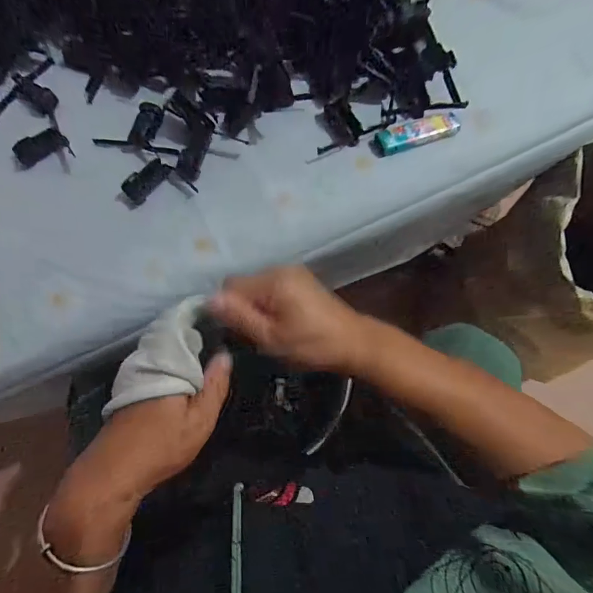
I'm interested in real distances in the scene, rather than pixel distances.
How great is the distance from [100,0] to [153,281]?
284 millimetres

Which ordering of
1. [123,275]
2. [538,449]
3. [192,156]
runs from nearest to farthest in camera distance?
[538,449] → [123,275] → [192,156]

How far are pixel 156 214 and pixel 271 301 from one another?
0.167m

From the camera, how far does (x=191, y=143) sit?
36.6 centimetres

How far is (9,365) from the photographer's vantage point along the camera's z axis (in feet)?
0.976

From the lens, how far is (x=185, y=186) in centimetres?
35.6

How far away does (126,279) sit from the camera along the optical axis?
12.83 inches

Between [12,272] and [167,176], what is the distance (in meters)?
0.162

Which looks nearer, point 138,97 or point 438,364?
point 438,364

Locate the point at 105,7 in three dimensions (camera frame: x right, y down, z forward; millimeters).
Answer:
(-187, -279, 382)

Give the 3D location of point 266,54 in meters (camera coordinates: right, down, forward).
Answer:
(-0.032, -0.236, 0.395)

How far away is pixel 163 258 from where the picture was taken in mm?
335

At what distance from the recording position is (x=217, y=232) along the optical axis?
342mm

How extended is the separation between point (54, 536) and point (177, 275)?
210 mm

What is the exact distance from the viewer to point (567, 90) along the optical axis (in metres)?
0.459

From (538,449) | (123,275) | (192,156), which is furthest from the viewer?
(192,156)

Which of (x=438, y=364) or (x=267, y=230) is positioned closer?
(x=438, y=364)

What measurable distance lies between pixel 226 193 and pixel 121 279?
4.90 inches

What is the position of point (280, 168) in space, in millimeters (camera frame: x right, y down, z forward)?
(-17, -120, 373)

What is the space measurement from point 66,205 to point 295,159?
220 mm

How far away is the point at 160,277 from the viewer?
329mm

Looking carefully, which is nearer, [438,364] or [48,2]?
[438,364]

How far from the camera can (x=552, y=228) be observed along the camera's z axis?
0.445 metres
